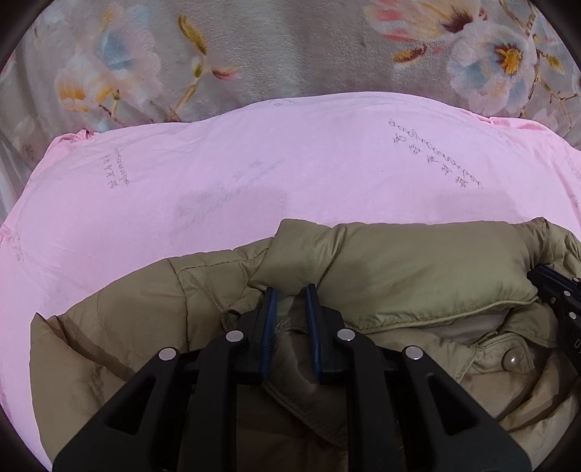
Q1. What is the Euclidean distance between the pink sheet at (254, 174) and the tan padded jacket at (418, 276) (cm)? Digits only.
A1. 14.7

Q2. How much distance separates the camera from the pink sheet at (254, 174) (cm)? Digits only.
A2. 18.3

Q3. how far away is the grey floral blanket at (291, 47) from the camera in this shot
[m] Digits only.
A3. 0.205

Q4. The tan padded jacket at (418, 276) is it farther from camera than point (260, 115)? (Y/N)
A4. N

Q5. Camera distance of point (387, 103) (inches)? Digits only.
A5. 8.5

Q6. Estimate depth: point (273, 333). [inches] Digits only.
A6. 3.7

